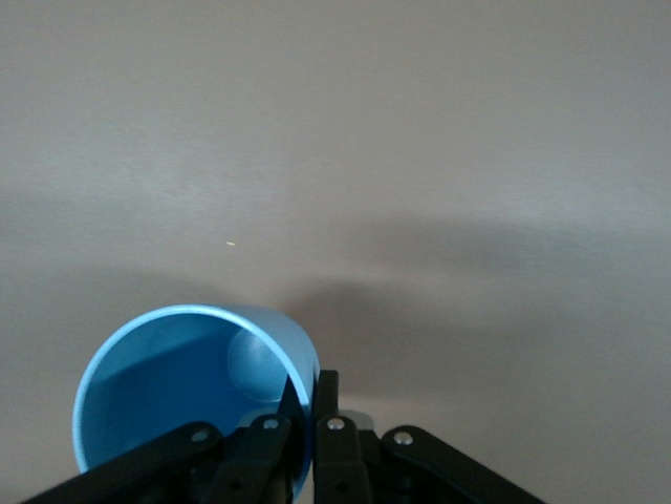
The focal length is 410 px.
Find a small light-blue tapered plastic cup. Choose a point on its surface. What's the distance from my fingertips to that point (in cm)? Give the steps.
Where the fingertips would meet: pixel (313, 410), depth ≈ 16.4 cm
Small light-blue tapered plastic cup: pixel (182, 364), depth ≈ 17.6 cm
Forward = object depth - fingertip depth = 17.6 - 16.4 = 1.2 cm
Right of the fingertips ≈ -5.7 cm
Down from the fingertips ≈ -1.5 cm
Total distance = √(forward² + right² + down²) = √(1.2² + (-5.7)² + (-1.5)²) = 6.0 cm
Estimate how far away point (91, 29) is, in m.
0.250
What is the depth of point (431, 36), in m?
0.256
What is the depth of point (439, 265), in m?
0.271
